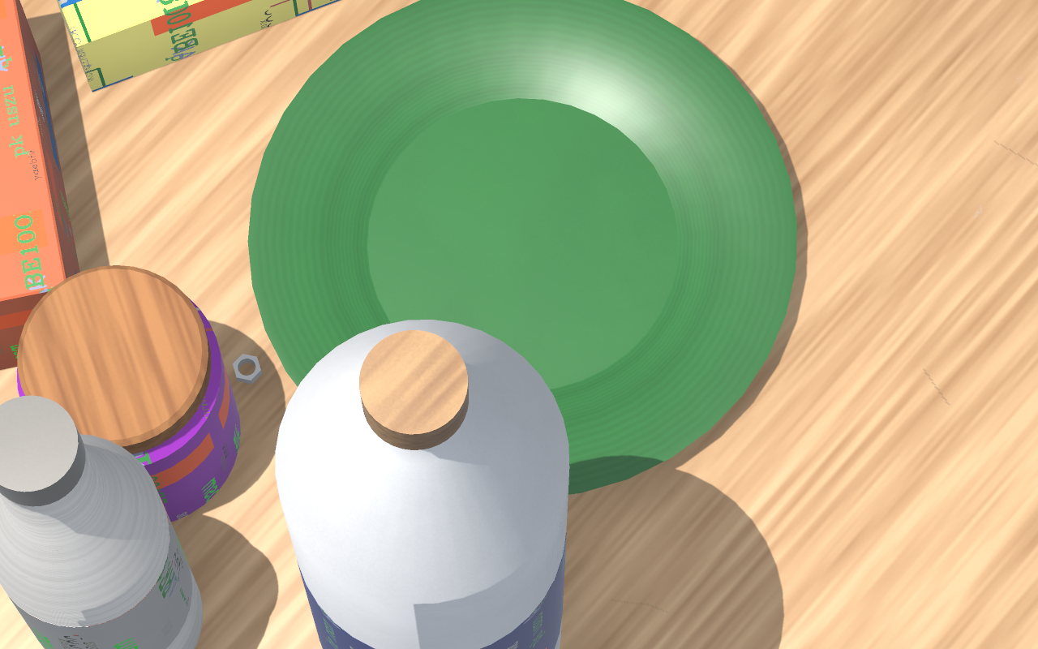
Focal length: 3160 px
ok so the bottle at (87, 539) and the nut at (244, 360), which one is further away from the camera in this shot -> the nut
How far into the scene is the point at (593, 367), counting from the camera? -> 119.0 centimetres
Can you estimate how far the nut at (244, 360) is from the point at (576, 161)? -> 14.9 centimetres
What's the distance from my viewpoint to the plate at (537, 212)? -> 121.0 centimetres
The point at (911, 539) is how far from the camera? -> 117.3 centimetres
